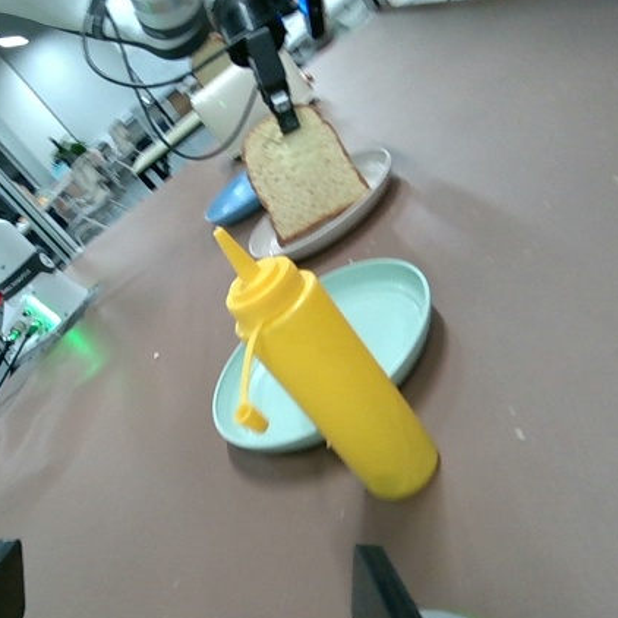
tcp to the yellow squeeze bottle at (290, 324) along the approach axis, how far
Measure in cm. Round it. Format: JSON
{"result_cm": 10}

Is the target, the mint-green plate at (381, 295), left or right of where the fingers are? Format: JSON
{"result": "right"}

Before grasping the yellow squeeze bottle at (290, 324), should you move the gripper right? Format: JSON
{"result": true}

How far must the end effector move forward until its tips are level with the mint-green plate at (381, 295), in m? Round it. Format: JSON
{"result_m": 0.31}

